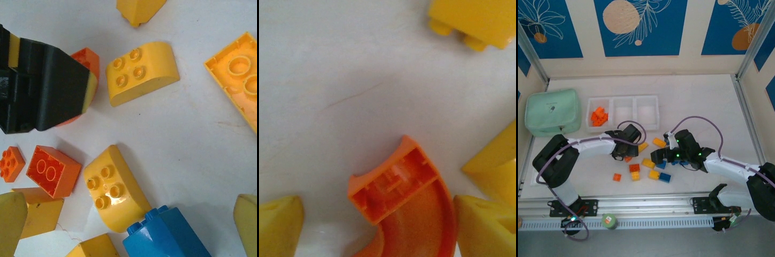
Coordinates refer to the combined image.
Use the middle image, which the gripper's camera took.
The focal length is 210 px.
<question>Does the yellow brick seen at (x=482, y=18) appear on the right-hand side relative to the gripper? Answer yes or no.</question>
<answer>yes</answer>
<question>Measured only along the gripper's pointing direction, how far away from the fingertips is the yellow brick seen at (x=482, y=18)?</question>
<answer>Something like 0.012 metres.</answer>
